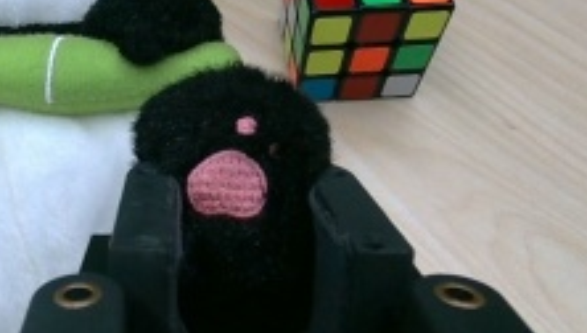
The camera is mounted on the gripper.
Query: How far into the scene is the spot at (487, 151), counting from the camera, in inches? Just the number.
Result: 10.6
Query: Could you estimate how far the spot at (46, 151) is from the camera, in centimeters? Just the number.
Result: 10.1
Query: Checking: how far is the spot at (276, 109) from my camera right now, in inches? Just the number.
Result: 3.8
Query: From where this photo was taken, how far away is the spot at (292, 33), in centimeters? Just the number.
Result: 26.2
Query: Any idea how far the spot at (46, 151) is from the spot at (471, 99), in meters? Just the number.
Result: 0.224
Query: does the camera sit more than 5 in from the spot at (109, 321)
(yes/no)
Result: No
